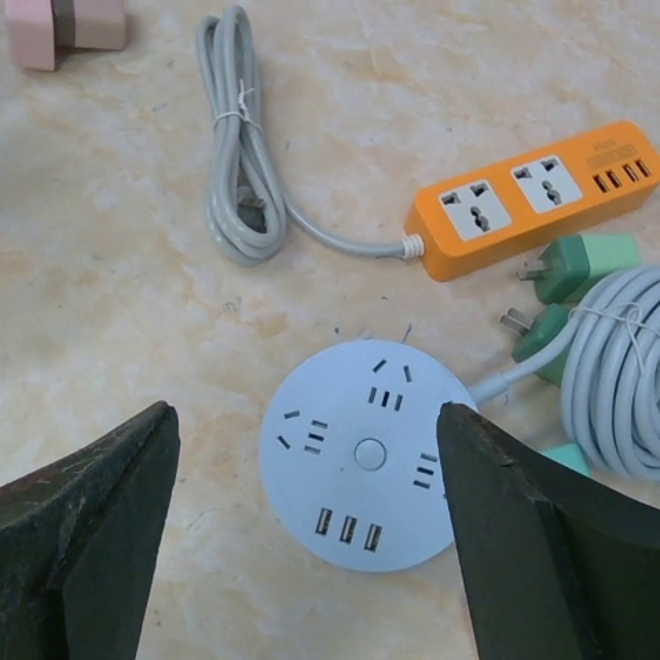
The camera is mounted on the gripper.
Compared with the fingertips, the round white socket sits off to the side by 16 mm right.
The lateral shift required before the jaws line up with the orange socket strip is 121 mm right.
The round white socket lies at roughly 278 mm from the camera.
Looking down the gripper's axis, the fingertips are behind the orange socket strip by 203 mm.
